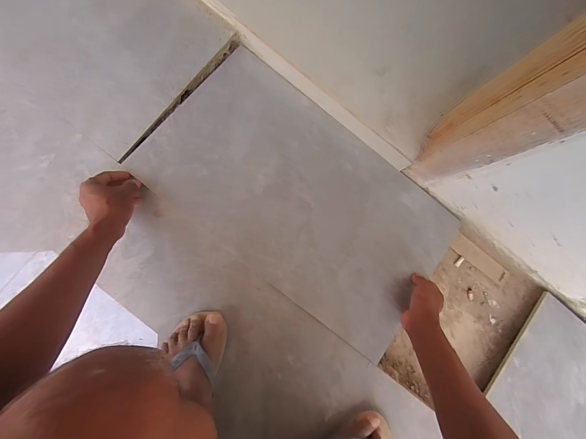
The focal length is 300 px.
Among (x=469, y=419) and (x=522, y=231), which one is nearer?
(x=469, y=419)

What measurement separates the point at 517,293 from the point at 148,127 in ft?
2.792

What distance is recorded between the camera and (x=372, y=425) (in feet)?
1.732

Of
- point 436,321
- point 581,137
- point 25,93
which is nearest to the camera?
point 581,137

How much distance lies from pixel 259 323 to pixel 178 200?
0.273 m

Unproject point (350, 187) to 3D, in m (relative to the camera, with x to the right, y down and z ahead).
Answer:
(0.116, -0.065, 0.600)

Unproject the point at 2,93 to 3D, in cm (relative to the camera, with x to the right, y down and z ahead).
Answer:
(-52.9, -22.9, 53.9)

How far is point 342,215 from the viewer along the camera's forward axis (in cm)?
58.5

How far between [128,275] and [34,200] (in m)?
0.217

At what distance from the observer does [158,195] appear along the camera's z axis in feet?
1.795

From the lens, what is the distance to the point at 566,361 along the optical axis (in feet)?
1.998

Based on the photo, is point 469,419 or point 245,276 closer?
point 469,419

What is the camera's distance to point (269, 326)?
0.550 metres

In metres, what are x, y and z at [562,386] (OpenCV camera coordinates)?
(0.545, 0.339, 0.599)

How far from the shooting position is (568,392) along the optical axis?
1.972 feet

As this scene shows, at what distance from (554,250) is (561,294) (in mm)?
190

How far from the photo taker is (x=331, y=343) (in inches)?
21.64

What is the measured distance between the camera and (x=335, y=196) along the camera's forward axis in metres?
0.591

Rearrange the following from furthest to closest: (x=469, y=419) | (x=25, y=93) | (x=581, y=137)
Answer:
(x=25, y=93) → (x=469, y=419) → (x=581, y=137)

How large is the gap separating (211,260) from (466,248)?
0.532 m

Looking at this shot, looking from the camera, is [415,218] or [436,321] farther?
[415,218]

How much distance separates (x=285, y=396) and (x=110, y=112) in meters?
0.621

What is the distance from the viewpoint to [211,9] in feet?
1.881
